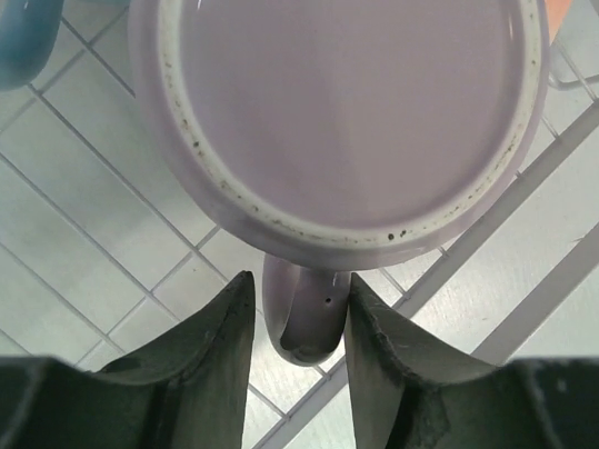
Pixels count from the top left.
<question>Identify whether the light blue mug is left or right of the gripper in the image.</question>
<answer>left</answer>
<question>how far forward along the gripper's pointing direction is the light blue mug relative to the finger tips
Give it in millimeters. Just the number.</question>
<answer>35</answer>
